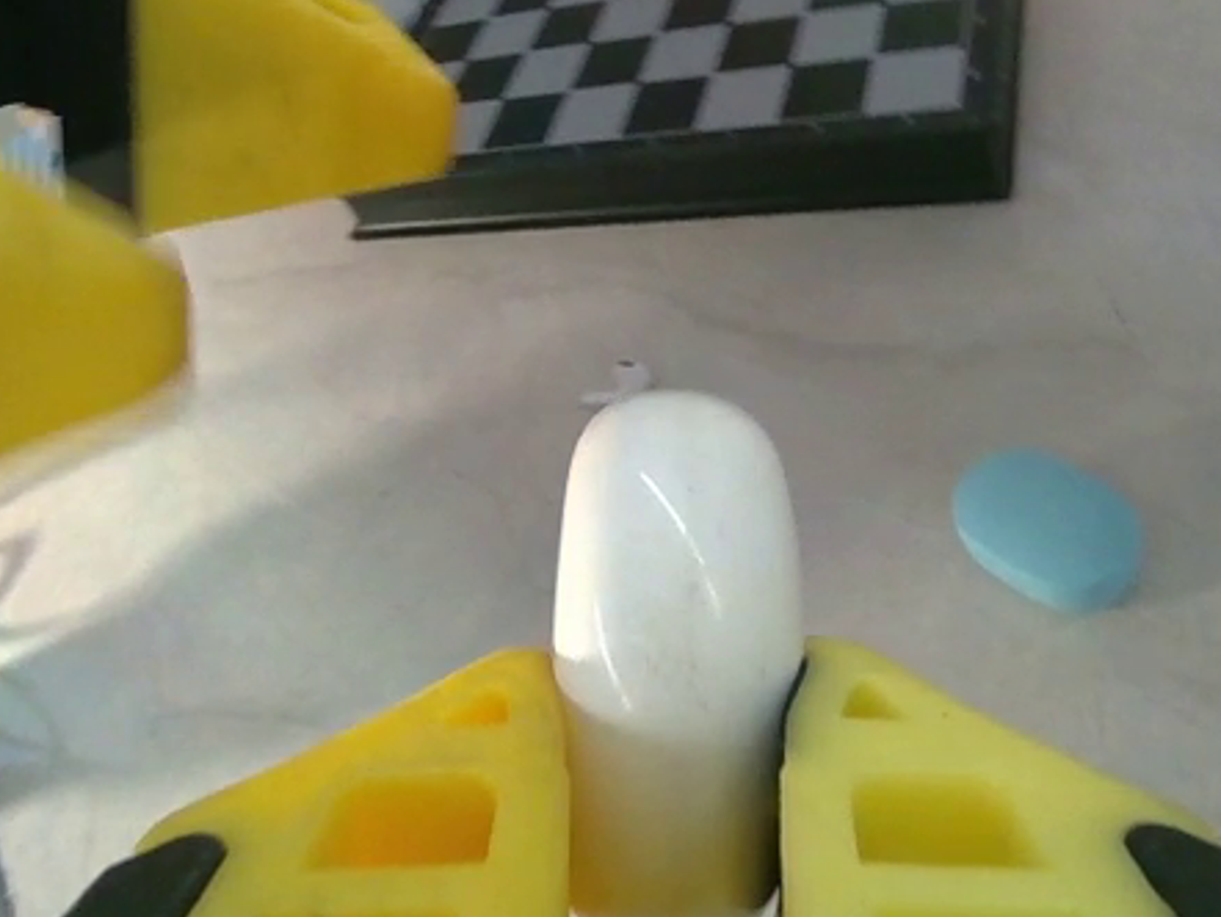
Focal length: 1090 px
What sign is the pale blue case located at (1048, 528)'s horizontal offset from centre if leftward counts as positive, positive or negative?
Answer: negative
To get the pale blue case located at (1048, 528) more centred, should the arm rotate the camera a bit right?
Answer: yes
